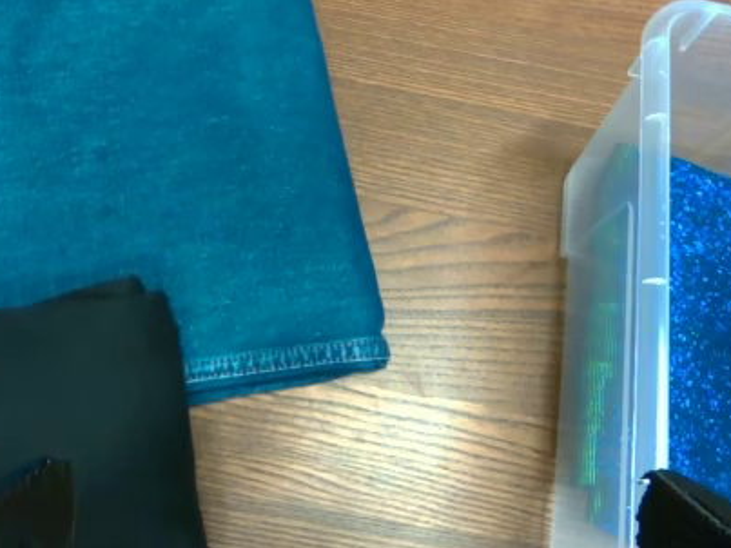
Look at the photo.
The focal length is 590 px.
Of pixel (409,71) and pixel (205,0), the one in front from the camera's view is pixel (205,0).
Ranking pixel (44,68) and pixel (329,46) by depth, the farther comes out as pixel (329,46).
Pixel (102,545) lies at roughly 25.6 centimetres from the camera.
The distance between the lens and pixel (526,327) is 37.5 centimetres.
From pixel (102,545) to pixel (102,450) it is 4.2 centimetres.
The scene depth at pixel (102,450) is 25.9 centimetres.
